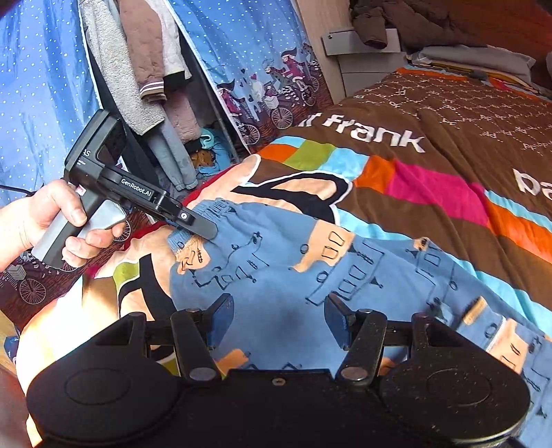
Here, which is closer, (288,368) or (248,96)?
(288,368)

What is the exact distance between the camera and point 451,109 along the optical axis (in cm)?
47.2

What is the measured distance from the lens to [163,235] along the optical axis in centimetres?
32.8

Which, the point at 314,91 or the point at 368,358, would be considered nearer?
the point at 368,358

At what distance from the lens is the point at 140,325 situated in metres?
0.075

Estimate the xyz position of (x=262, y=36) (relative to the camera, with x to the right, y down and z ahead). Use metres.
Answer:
(-0.065, -0.775, 0.767)

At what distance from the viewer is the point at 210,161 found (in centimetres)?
106.3

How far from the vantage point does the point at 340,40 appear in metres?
1.017

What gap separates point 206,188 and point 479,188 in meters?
0.401

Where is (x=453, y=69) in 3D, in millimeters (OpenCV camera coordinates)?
(805, -776, 790)

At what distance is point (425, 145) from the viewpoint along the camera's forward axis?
0.376 m

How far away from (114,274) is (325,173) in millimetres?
331

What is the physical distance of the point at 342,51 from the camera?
1.063 meters

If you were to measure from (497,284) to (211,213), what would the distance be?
0.311 meters

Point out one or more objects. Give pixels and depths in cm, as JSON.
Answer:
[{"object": "blue printed pants", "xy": [311, 269], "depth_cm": 23.6}, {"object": "blue curtain", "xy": [262, 62], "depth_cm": 81.8}, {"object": "nightstand", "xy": [362, 52], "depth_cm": 99.3}, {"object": "colourful bedspread", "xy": [431, 193], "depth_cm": 28.7}]

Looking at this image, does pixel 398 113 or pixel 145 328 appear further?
pixel 398 113

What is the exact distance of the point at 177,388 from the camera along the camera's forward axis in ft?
0.163

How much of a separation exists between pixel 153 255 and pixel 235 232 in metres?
0.123
